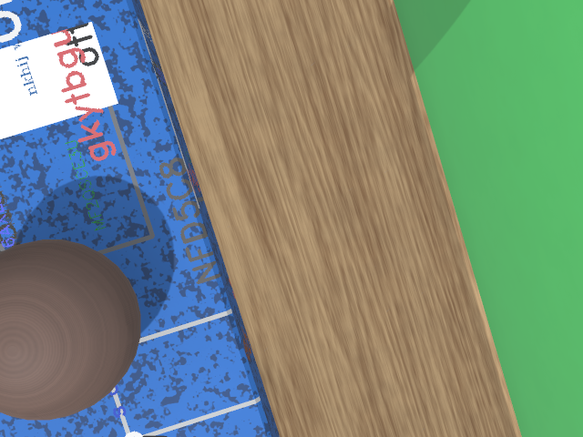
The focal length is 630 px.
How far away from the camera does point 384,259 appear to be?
1.07 m

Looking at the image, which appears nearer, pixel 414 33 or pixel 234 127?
pixel 414 33

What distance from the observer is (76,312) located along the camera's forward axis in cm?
21.3

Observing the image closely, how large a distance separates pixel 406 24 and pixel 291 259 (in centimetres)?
42.9

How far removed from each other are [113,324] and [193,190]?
0.242 ft

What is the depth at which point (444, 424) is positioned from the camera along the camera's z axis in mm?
1093

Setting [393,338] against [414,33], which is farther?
[393,338]

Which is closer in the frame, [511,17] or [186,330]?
[186,330]

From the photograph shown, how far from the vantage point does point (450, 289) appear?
108.0 cm

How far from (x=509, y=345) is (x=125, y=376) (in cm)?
84.5

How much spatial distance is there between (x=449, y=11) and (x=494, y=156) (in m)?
0.19

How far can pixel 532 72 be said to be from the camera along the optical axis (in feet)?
2.03

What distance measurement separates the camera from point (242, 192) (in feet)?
3.49

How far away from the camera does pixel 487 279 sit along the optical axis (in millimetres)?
1005

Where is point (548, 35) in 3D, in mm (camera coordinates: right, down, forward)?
(232, -165, 565)

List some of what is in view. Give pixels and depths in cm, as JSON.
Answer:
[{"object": "ball", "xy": [45, 330], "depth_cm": 20.8}]

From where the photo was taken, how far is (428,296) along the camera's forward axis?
108.0 cm

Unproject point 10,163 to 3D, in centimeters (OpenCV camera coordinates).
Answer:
(-11.8, -2.3, 26.8)
